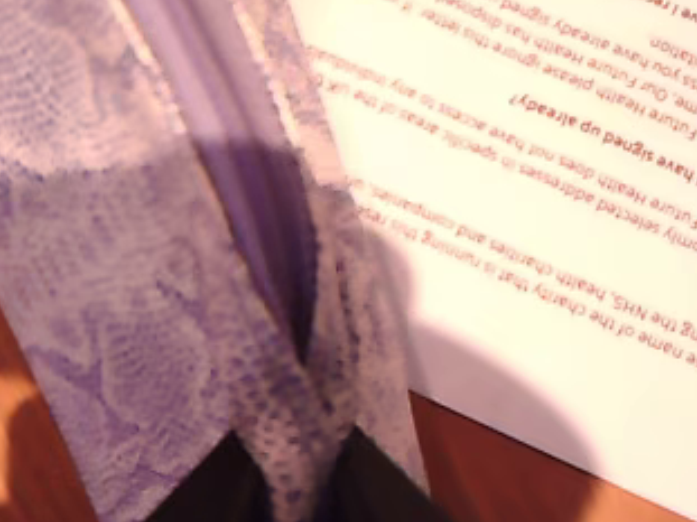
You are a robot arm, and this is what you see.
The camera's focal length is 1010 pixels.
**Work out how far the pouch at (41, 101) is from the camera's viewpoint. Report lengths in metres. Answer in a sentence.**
The camera is separated from the pouch at (41, 101) by 0.124 m.

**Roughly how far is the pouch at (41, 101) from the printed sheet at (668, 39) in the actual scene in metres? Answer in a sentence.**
Between the pouch at (41, 101) and the printed sheet at (668, 39), the distance is 0.135 m.

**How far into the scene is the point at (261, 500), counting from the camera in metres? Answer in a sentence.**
The point at (261, 500) sits 0.113 m from the camera.

